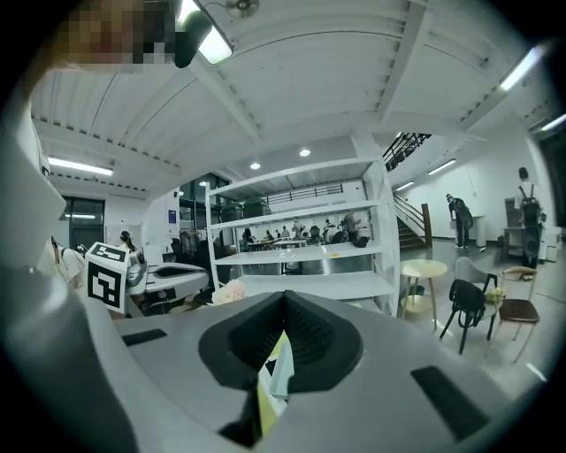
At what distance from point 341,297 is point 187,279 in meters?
1.28

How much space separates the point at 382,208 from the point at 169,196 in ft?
18.51

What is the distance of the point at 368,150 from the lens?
1.46 m

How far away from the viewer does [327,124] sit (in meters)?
1.64

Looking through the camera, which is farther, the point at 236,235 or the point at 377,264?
the point at 236,235

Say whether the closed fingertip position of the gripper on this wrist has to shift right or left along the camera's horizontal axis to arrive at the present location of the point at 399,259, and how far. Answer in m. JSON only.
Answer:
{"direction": "right", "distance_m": 1.054}

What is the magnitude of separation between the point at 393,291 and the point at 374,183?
1.22 m

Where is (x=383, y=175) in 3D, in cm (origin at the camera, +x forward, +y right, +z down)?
(103.8, 92.5, -47.7)

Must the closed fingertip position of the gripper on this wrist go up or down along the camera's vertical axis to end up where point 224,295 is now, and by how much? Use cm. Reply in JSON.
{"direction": "down", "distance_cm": 15.9}

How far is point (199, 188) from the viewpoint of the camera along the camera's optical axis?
5.65 metres

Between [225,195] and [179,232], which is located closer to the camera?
[225,195]

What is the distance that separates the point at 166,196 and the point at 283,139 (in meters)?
4.33

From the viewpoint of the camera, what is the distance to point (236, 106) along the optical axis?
1146mm

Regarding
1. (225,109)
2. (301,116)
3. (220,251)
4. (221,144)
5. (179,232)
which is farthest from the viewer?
(179,232)

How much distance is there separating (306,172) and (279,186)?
45.8 cm

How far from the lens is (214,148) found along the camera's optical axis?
2.02 metres

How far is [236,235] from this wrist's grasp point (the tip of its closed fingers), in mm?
2040

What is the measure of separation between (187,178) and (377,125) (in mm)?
3597

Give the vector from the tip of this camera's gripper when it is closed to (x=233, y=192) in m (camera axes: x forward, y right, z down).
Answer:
(1.503, -0.632, -0.487)

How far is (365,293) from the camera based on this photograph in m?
1.06

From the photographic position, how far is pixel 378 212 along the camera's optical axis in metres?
1.37

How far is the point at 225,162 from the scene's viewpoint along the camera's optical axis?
7.049ft

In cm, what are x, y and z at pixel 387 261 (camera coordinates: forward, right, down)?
(134.3, 124.0, 41.8)

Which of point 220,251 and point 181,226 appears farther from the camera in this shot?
point 181,226

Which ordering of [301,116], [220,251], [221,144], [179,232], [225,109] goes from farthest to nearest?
[179,232] → [220,251] → [221,144] → [301,116] → [225,109]

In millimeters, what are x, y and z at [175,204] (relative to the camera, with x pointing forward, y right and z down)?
(3932, -3840, -771)

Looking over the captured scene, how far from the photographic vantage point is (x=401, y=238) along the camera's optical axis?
10.573 feet
